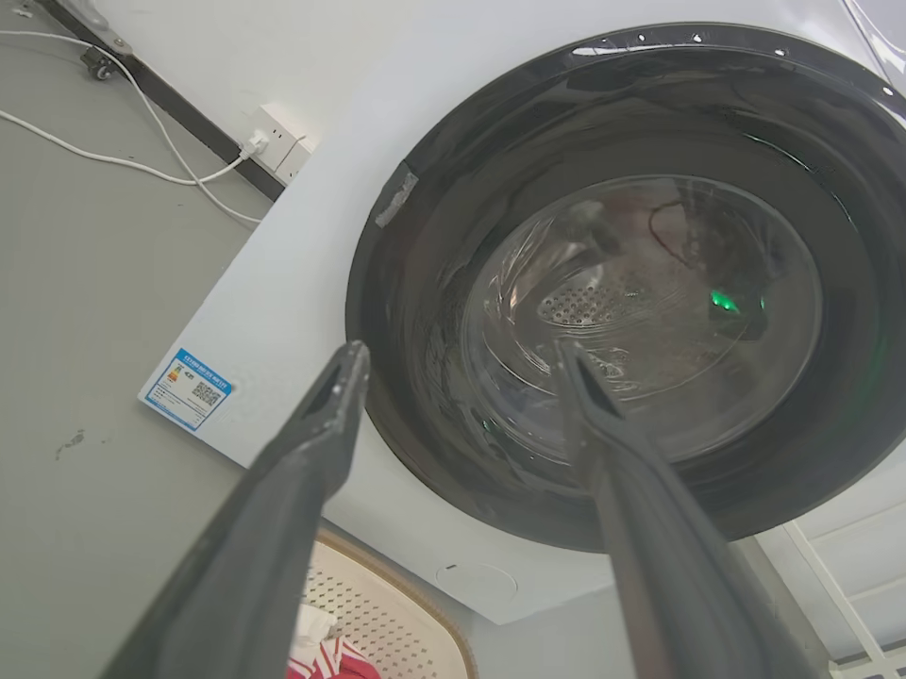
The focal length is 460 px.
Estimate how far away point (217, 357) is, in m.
0.493
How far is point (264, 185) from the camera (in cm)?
103.5
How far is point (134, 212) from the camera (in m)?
0.754
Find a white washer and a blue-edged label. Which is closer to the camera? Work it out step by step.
White washer: pixel (265, 331), depth ≈ 46.6 cm
Blue-edged label: pixel (190, 389), depth ≈ 52.5 cm
Comparison: 46.6 < 52.5
Closer: white washer
